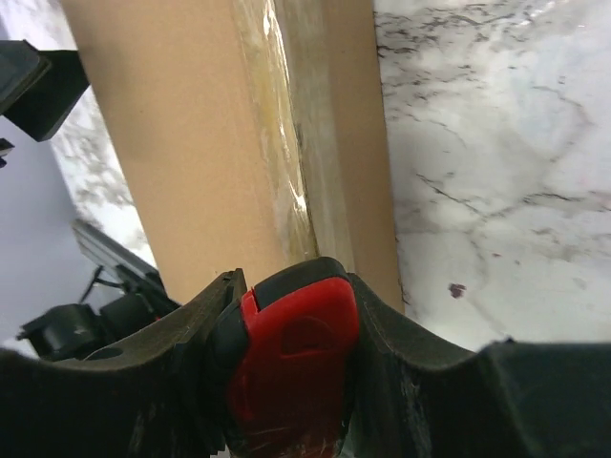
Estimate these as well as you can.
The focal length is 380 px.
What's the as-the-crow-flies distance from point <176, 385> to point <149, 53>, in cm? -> 16.4
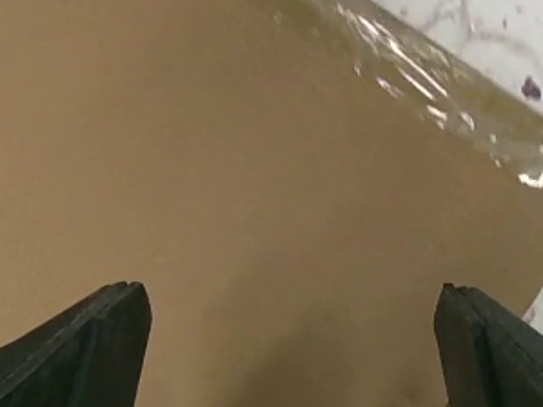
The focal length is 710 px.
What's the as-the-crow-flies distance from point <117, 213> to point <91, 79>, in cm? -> 4.3
